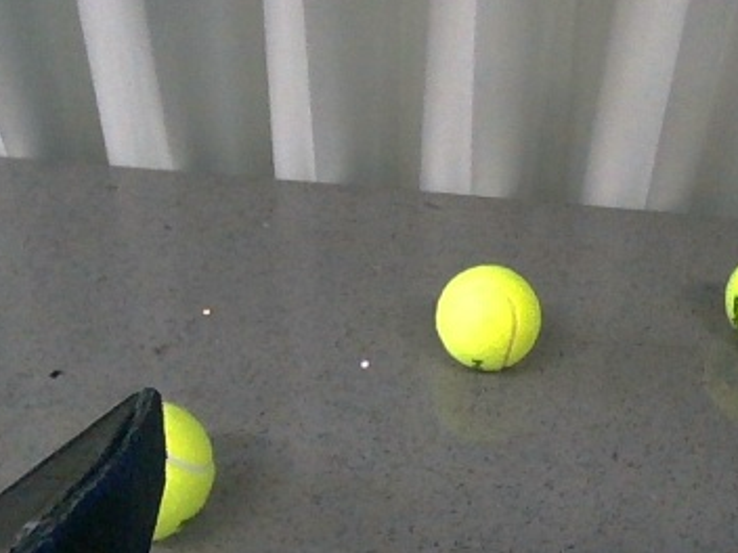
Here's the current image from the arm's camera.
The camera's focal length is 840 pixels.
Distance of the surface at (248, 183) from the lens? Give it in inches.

The surface at (248, 183) sits about 30.3 inches away.

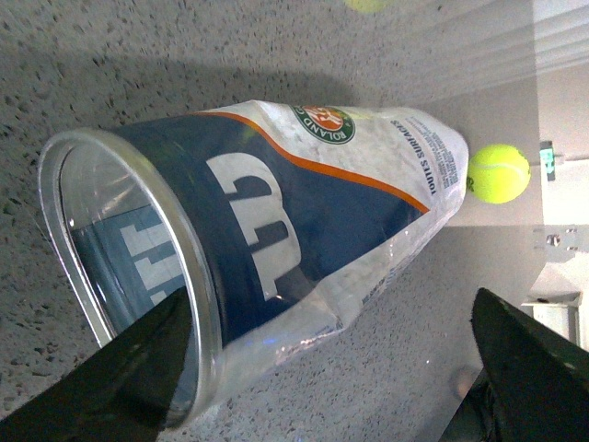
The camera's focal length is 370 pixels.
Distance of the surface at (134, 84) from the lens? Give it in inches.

The surface at (134, 84) sits about 5.2 inches away.

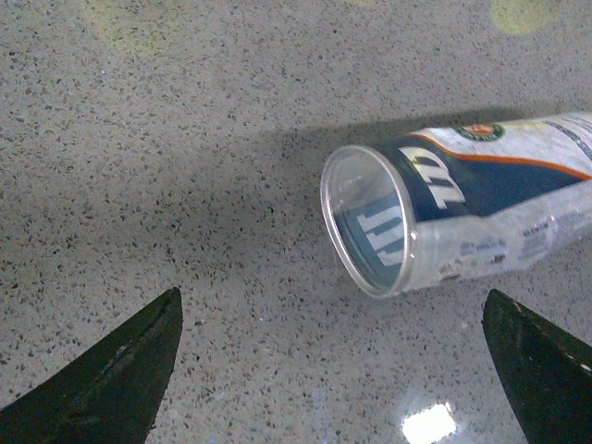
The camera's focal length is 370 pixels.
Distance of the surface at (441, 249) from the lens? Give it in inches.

The surface at (441, 249) sits about 6.0 inches away.

